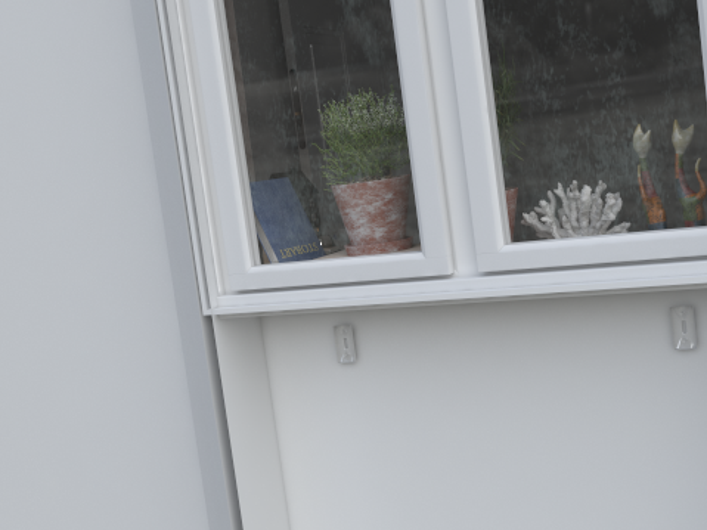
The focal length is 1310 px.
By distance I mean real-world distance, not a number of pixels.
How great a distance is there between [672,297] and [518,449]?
0.42 meters

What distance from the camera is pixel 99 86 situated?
2.80 metres

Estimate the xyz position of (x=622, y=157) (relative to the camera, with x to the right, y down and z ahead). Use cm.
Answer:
(44, -18, 219)

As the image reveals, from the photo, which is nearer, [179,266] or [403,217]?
[403,217]

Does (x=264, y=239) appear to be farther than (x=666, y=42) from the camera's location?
Yes

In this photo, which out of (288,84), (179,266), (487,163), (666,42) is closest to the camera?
(666,42)

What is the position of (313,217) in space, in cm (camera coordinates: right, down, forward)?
(-8, -9, 247)

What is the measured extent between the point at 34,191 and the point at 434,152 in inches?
41.4

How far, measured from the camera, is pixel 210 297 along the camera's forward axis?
8.34 feet

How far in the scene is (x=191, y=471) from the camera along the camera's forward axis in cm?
284

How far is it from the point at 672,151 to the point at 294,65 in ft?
2.34

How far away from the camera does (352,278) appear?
2.43 meters

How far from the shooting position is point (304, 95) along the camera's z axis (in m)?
2.44

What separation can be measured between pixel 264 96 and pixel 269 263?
0.32 m

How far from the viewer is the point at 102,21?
2.77 metres

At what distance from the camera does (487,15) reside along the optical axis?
226cm

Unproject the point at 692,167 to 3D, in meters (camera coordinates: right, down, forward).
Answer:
(0.54, -0.16, 2.14)

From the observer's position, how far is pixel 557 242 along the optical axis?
2243mm

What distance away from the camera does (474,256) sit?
2.33 m

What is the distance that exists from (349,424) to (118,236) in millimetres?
661

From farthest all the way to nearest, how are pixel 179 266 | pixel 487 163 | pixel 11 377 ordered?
1. pixel 11 377
2. pixel 179 266
3. pixel 487 163

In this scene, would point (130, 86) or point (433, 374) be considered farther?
point (130, 86)

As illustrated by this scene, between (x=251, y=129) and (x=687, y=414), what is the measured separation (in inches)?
37.6
